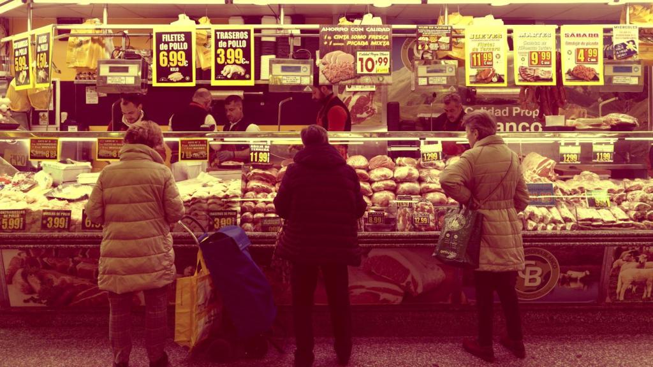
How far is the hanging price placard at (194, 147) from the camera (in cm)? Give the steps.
Opposite edges: (179, 149), (208, 149)
Physical size ≈ 23.8 cm
Size in pixels = 208 - 179 = 29 px
Focal length ≈ 540 px
Depth = focal length * physical size / size in pixels = 540 * 23.8 / 29 = 443.2 cm
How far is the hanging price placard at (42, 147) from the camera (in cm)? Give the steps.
Opposite edges: (29, 149), (58, 149)
Physical size ≈ 24.3 cm
Size in pixels = 58 - 29 = 29 px
Depth = focal length * physical size / size in pixels = 540 * 24.3 / 29 = 452.5 cm
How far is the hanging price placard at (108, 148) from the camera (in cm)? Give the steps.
Opposite edges: (96, 145), (123, 145)
Physical size ≈ 22.1 cm
Size in pixels = 123 - 96 = 27 px
Depth = focal length * physical size / size in pixels = 540 * 22.1 / 27 = 442.0 cm
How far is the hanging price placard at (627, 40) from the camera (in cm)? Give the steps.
Opposite edges: (625, 24), (625, 60)
Physical size ≈ 30.8 cm
Size in pixels = 60 - 24 = 36 px
Depth = focal length * physical size / size in pixels = 540 * 30.8 / 36 = 462.0 cm
